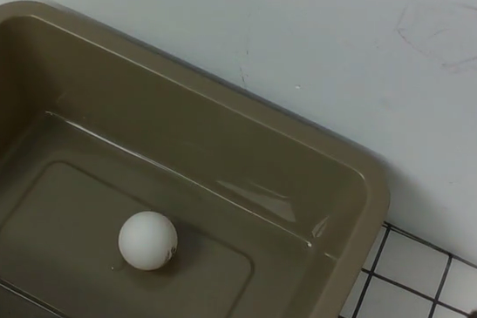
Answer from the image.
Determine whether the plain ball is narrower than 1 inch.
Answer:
No
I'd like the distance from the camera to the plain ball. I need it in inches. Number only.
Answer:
21.3
